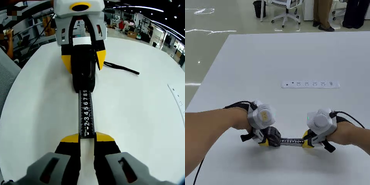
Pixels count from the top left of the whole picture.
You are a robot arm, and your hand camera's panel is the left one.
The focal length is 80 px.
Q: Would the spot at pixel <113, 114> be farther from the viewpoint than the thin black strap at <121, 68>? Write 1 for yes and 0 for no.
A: 0
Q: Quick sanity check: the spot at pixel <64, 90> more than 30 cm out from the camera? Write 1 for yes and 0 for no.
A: 0
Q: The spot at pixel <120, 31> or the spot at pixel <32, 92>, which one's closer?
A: Closer: the spot at pixel <32, 92>
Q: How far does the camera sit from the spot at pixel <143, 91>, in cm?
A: The spot at pixel <143, 91> sits about 18.3 cm away.
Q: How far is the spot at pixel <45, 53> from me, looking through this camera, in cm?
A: That's 30.7 cm.
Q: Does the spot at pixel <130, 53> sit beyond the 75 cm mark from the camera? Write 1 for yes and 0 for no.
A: 0
